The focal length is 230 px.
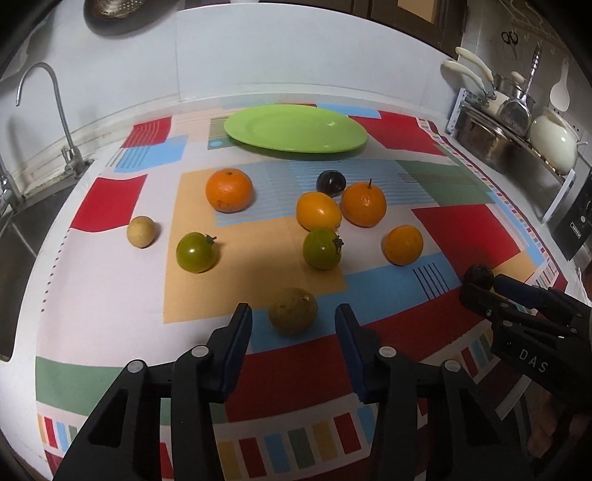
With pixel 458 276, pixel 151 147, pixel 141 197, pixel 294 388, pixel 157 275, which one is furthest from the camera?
pixel 151 147

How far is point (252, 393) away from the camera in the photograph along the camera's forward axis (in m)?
0.106

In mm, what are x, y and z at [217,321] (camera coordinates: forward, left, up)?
(131, 47, -44)

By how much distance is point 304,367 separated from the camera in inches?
4.64

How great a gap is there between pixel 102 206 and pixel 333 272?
25.3 cm

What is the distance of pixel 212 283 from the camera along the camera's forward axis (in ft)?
0.485

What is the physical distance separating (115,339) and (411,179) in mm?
356

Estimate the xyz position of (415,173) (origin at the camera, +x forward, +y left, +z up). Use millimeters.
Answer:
(279, -175, 111)

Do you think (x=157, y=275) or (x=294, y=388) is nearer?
(x=294, y=388)

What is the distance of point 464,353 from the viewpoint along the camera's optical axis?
12.2 centimetres

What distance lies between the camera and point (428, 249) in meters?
0.185

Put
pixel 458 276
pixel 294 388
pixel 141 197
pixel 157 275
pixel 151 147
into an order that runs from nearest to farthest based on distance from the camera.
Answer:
pixel 294 388 < pixel 157 275 < pixel 458 276 < pixel 141 197 < pixel 151 147

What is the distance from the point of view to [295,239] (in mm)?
179

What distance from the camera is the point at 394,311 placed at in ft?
0.472

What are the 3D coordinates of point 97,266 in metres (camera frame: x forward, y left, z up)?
(0.142, 0.169, -0.013)

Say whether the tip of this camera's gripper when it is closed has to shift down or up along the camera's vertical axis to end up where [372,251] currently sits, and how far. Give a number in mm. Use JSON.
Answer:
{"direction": "up", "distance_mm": 35}

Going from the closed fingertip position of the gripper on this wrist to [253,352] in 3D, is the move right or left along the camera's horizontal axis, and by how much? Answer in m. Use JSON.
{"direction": "left", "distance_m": 0.023}

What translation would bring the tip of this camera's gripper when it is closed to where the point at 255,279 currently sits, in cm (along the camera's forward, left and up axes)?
(2.3, 2.5, 1.5)

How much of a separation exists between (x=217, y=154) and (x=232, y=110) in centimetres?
16.7

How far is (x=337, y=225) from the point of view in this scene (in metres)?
0.173

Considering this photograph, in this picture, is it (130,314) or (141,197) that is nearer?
(130,314)

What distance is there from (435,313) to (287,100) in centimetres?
44.1

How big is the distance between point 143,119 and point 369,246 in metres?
0.460

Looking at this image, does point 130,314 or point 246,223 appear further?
point 246,223

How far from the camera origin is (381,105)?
0.427 m

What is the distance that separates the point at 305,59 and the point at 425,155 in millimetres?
298

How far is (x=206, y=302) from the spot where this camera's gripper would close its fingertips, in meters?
0.057
